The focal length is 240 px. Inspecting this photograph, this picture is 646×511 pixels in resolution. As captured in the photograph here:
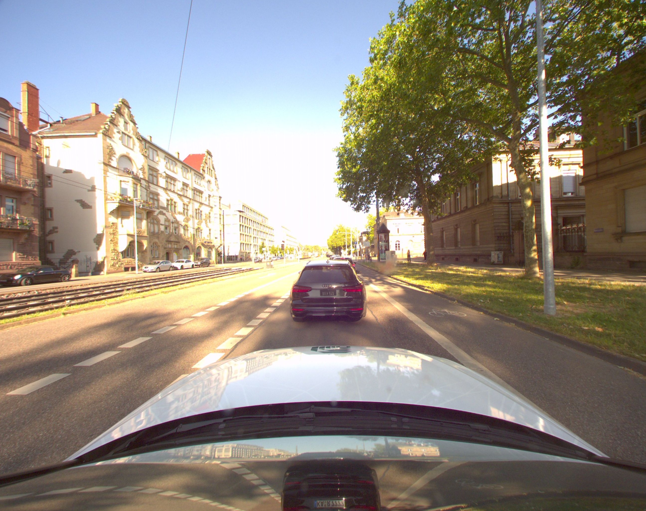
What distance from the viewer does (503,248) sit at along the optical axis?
20367 millimetres

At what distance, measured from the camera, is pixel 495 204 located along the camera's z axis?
20.5 m

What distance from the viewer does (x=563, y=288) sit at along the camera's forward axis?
25.1 feet

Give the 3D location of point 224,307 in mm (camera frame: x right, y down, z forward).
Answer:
(-3125, 1591, 7327)

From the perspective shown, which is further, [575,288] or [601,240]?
[601,240]

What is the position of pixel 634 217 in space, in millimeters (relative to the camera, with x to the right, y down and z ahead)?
(14252, -1659, 11213)

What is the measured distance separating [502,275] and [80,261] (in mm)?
40213

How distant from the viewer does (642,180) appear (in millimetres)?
10746

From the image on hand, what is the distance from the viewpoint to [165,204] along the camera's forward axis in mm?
38753

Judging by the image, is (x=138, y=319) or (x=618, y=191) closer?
(x=138, y=319)

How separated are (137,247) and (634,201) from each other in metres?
44.9

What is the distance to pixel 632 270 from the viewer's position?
1114 centimetres

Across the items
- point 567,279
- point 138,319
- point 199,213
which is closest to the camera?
point 138,319

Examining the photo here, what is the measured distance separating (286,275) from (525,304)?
602 inches

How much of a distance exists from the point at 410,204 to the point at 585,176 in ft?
37.3

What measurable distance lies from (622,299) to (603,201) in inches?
401

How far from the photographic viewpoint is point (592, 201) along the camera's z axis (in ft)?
42.1

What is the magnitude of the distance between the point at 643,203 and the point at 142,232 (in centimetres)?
4399

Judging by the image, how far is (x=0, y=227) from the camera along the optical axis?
729 inches

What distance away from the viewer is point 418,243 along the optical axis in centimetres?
6317

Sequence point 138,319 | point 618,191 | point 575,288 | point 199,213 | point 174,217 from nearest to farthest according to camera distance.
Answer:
point 138,319 < point 575,288 < point 618,191 < point 174,217 < point 199,213

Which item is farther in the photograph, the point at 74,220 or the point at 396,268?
the point at 74,220

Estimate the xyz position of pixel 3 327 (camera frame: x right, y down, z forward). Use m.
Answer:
(-6.89, 1.54, 5.15)
